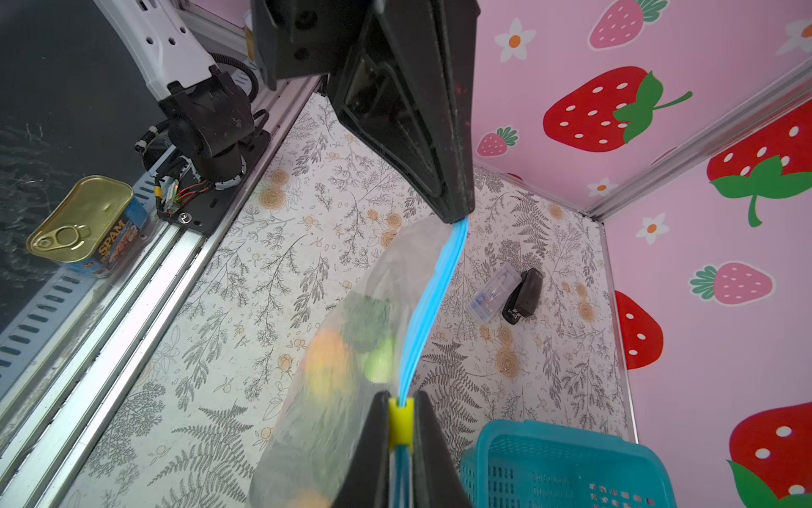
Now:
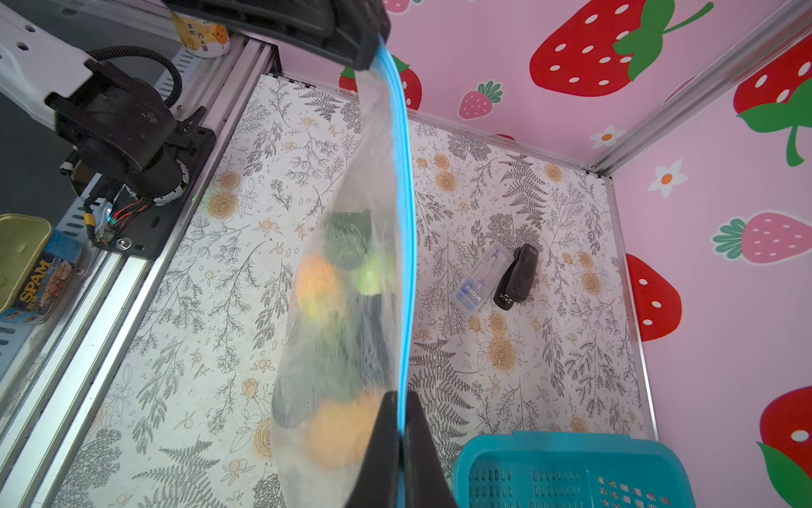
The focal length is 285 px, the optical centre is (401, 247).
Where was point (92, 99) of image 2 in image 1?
[201, 94]
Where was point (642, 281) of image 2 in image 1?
[629, 315]
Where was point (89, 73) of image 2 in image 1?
[209, 75]
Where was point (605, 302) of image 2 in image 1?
[597, 330]
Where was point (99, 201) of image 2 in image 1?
[165, 178]
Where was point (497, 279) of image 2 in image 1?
[506, 296]
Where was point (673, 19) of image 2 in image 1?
[662, 99]
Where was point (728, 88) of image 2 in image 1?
[703, 159]
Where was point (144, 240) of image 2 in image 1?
[202, 217]
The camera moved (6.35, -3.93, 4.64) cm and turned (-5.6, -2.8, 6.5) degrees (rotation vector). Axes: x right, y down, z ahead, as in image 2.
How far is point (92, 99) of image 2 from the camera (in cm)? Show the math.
Same point in image 1: (201, 94)
Lens distortion: small, but non-square pixels can throw off triangulation
Depth ~ 26.3 cm
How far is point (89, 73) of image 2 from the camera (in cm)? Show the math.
Same point in image 1: (209, 75)
Lens distortion: small, but non-square pixels can throw off triangulation
Depth ~ 25.9 cm
